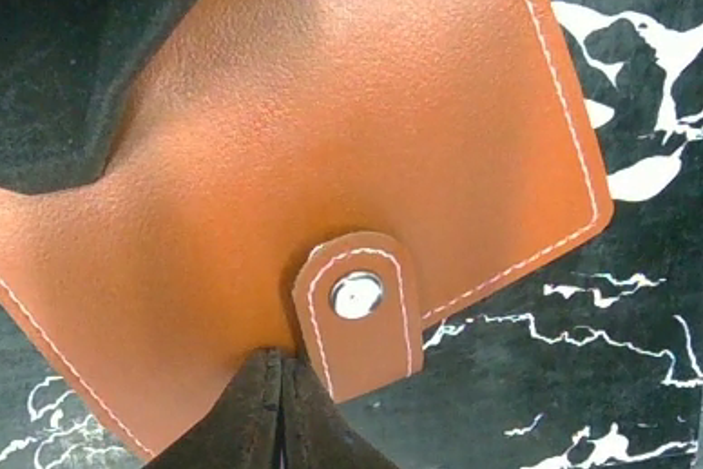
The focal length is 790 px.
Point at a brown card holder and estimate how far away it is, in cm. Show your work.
Position in the image: (354, 165)
Edge pixels: (44, 350), (548, 2)
Size in the image = sqrt((548 - 44)^2 + (350 - 2)^2) = 612 px
Physical size ≈ 10.3 cm
Depth = focal length * physical size / size in the image = 790 * 10.3 / 612 = 13.3 cm
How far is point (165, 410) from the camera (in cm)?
14.5
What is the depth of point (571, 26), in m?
0.150
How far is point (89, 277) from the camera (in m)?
0.133
